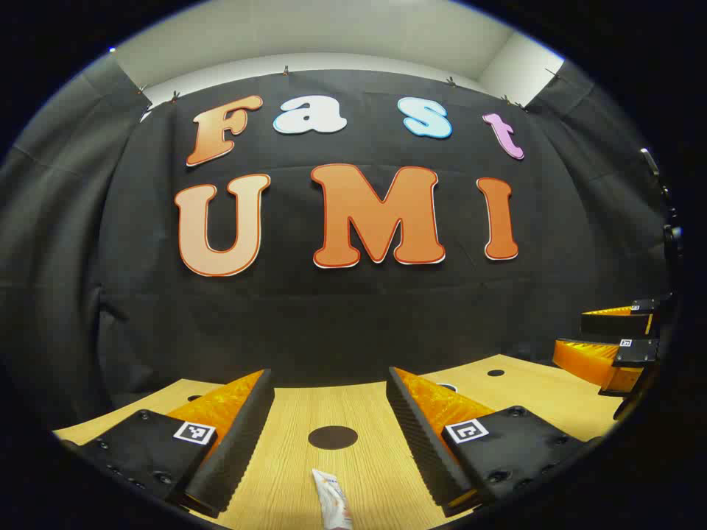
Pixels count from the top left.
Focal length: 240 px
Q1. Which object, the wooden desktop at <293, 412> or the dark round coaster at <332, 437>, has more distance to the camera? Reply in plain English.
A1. When the wooden desktop at <293, 412> and the dark round coaster at <332, 437> are compared by camera distance, the farther is the wooden desktop.

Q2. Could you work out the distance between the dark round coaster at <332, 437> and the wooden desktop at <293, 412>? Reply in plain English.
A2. The vector from the dark round coaster at <332, 437> to the wooden desktop at <293, 412> has a length of 136 millimetres.

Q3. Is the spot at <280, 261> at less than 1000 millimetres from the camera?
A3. yes

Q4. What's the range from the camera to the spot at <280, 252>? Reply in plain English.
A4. The scene depth at the spot at <280, 252> is 605 millimetres.

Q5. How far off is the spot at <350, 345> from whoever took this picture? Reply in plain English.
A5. The scene depth at the spot at <350, 345> is 614 millimetres.

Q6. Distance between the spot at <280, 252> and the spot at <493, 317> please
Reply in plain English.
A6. Measured in 3D, the distance from the spot at <280, 252> to the spot at <493, 317> is 699 millimetres.

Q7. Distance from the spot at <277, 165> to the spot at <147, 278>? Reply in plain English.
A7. The actual distance between the spot at <147, 278> and the spot at <277, 165> is close to 580 millimetres.

